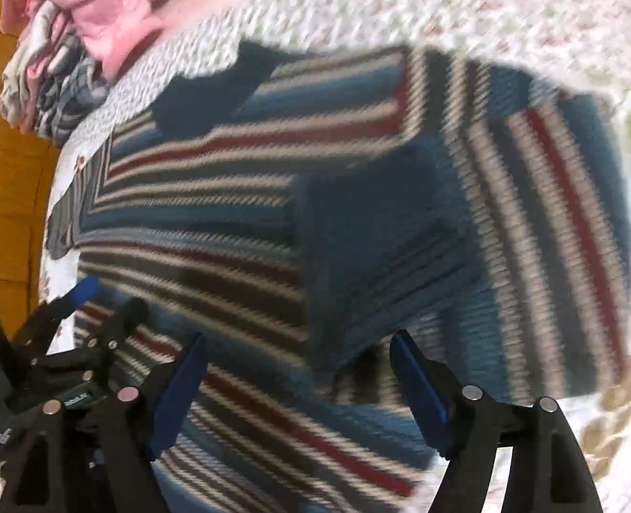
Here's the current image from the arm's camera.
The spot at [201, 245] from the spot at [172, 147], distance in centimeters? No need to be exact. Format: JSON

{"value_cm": 12}

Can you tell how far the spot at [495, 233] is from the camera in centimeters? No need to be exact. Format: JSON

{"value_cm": 13}

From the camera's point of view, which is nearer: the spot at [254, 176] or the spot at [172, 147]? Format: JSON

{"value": "spot at [254, 176]"}

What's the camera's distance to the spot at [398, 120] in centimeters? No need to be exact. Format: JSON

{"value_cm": 16}

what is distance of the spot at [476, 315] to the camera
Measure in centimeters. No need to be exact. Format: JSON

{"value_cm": 13}

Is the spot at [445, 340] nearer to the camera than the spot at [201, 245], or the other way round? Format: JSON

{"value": "spot at [445, 340]"}

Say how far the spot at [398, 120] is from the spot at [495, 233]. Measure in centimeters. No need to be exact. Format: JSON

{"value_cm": 9}

